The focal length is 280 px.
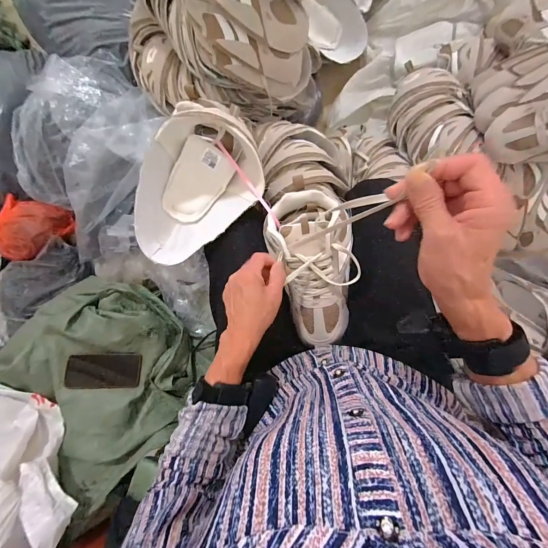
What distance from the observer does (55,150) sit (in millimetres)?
746

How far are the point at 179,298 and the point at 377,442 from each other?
0.61m

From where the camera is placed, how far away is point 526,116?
507 millimetres

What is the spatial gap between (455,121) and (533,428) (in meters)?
0.63

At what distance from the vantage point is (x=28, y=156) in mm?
812

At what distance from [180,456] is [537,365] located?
0.35 meters

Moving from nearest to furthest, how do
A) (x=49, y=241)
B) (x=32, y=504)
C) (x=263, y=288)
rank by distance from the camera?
(x=263, y=288) < (x=32, y=504) < (x=49, y=241)

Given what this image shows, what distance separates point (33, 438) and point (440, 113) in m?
1.25

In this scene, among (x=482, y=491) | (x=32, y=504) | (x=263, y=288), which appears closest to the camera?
(x=482, y=491)

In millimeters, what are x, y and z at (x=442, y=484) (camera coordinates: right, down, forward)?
(99, 124, 166)

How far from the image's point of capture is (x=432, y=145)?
0.63 metres

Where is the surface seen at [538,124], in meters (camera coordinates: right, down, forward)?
(0.463, -0.262, 0.495)

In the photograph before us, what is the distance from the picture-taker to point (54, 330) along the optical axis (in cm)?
66.2

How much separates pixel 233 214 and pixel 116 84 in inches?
25.98

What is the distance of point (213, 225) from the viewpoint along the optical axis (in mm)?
462

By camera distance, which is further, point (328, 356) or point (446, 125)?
point (446, 125)

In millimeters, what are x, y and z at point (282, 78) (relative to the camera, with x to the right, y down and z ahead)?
(17, -366, 529)

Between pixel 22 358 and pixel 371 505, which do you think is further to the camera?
pixel 22 358

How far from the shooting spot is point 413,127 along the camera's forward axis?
2.215 ft

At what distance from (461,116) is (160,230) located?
67.1 centimetres

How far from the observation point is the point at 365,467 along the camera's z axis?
0.612 feet

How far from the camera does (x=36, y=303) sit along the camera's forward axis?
2.577 feet

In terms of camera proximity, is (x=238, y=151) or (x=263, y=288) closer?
(x=263, y=288)
